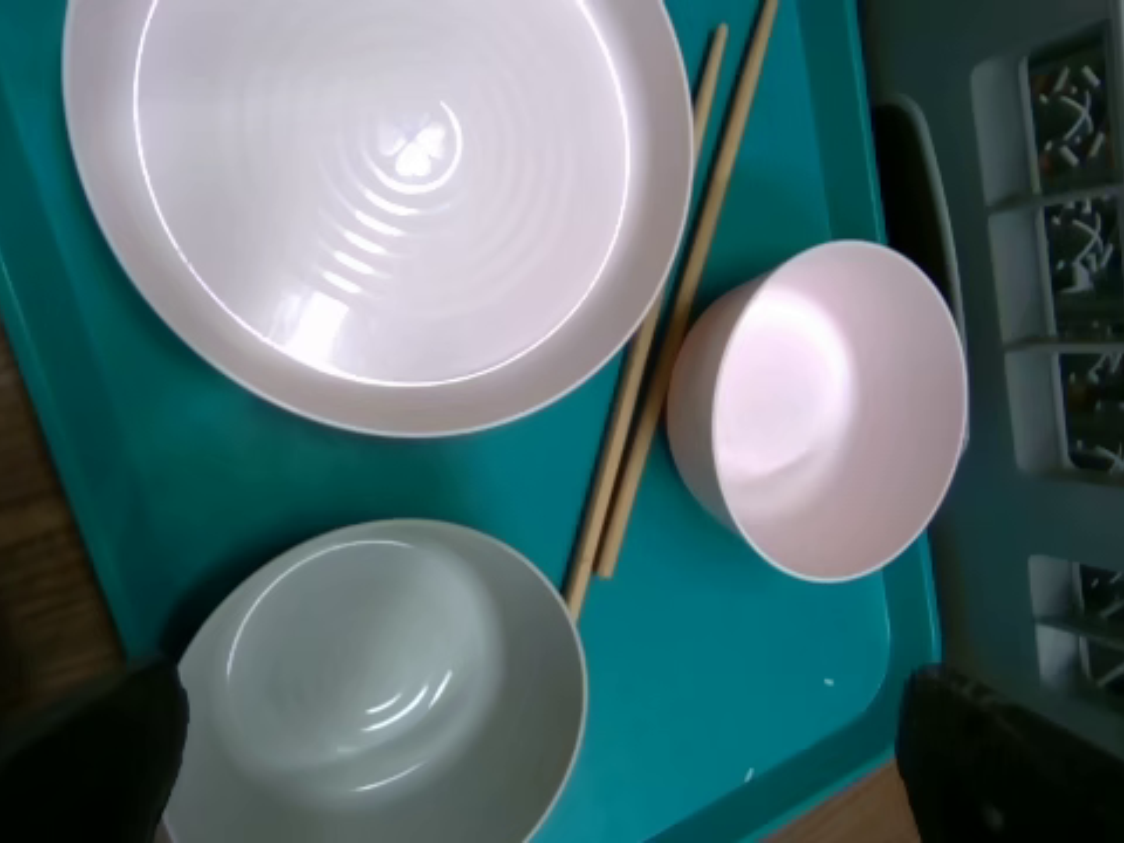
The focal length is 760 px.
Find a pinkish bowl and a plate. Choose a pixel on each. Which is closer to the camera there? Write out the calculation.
Pinkish bowl: at (823, 410), depth ≈ 31.6 cm
Plate: at (380, 190), depth ≈ 24.1 cm
Comparison: 24.1 < 31.6
Closer to the camera: plate
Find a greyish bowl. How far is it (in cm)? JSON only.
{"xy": [389, 689], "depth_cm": 25.9}
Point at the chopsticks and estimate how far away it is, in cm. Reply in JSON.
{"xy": [677, 329], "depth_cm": 28.7}
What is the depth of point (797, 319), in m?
0.302
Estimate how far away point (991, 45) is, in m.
0.267
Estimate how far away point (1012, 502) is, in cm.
30.8
